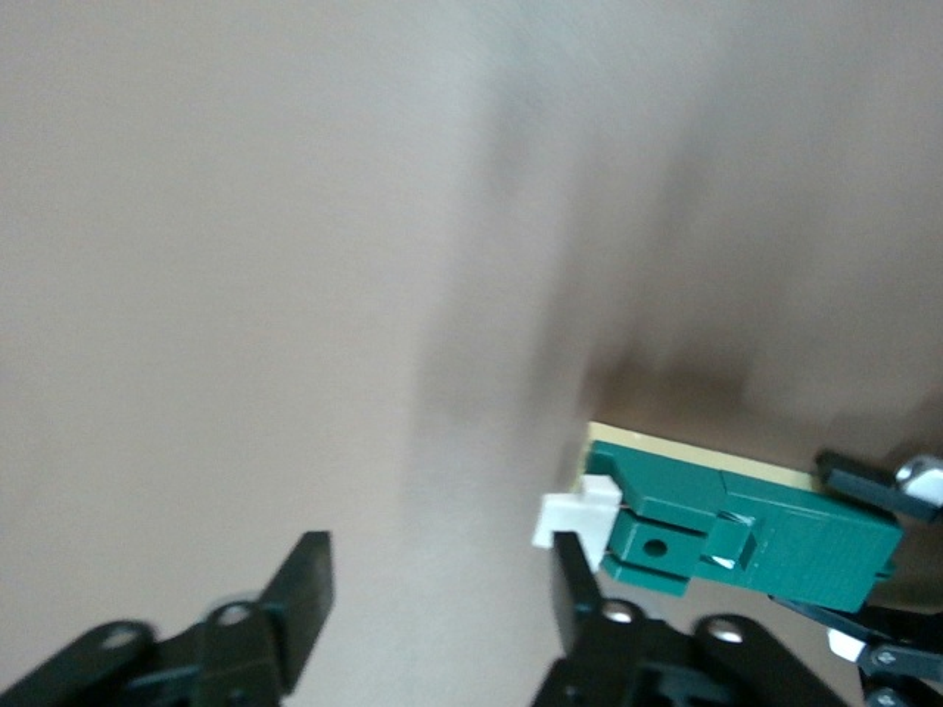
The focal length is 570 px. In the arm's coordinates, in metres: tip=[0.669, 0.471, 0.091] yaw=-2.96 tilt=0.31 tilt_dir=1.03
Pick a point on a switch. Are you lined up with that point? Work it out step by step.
Switch: at (768, 548)
Going straight down, the gripper lands at: (493, 418)
Offset right in the picture ~ 0.113 m
Offset up in the picture ~ -0.034 m
Picture right, in the arm's axes = (cos(yaw), sin(yaw)) = (cos(-2.96), sin(-2.96)) = (-0.984, -0.181)
Picture up, in the arm's axes = (-sin(yaw), cos(yaw)) = (0.181, -0.984)
Move = offset right * picture right + offset up * picture up = 0.113 * (-0.984, -0.181) + (-0.034) * (0.181, -0.984) = (-0.117, 0.013) m
Goal = tip + move = (0.669, 0.471) + (-0.117, 0.013) = (0.552, 0.484) m
Length of the move = sqrt((-0.117)**2 + 0.013**2) = 0.118 m
Lined up (within 0.02 m)? 0.118 >= 0.02, so no
